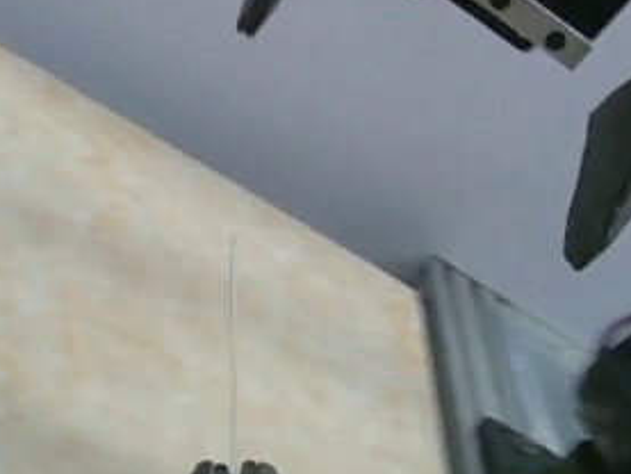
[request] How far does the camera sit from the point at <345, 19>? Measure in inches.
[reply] About 30.1 inches
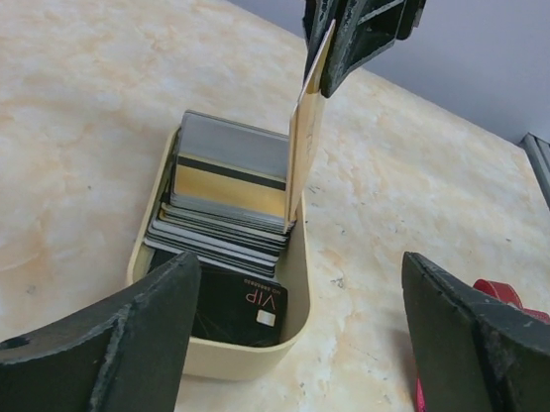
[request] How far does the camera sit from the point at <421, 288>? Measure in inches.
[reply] About 4.7 inches
